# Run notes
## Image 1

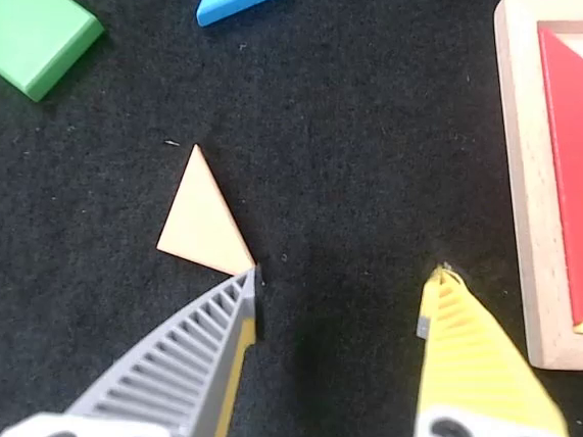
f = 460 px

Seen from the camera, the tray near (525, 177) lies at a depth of 14cm.
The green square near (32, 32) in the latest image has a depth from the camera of 15cm.
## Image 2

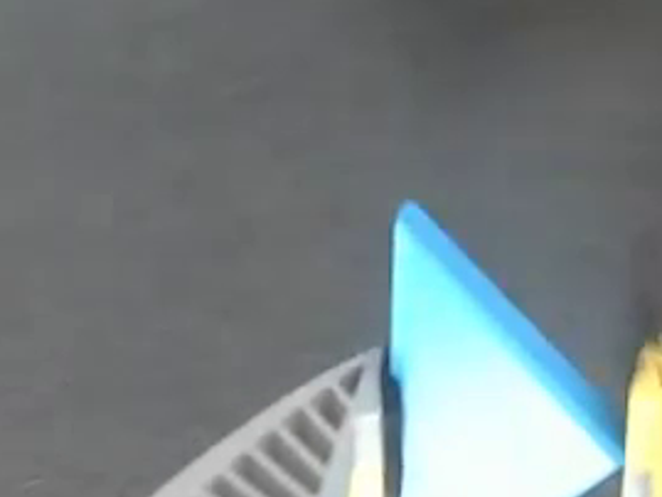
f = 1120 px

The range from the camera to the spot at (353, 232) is 18cm.
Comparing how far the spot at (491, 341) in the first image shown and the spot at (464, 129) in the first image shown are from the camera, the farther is the spot at (464, 129) in the first image shown.
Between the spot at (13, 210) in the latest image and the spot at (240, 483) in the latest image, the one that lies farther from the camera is the spot at (13, 210) in the latest image.
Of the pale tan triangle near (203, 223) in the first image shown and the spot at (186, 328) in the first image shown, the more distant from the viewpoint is the pale tan triangle near (203, 223) in the first image shown.
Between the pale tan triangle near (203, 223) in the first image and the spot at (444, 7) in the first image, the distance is 11cm.
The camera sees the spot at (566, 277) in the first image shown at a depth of 14cm.
